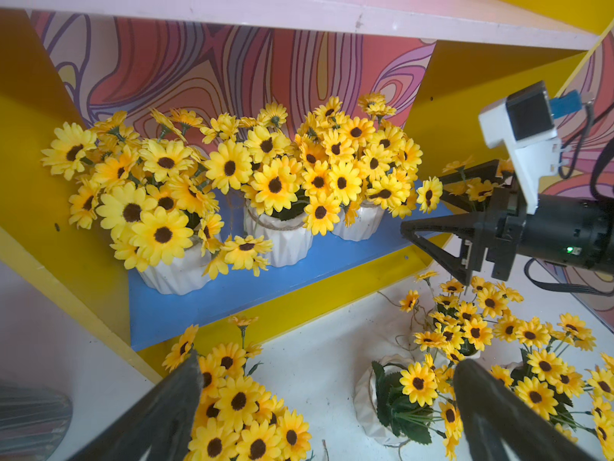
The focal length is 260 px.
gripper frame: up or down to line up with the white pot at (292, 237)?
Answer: down
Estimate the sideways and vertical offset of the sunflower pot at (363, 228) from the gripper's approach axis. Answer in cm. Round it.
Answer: right: 5 cm; down: 8 cm
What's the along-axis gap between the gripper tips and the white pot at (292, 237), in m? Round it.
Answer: 0.20 m
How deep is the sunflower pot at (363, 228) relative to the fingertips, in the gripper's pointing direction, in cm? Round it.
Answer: 26 cm
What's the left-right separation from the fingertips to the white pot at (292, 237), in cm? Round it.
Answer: left: 4 cm
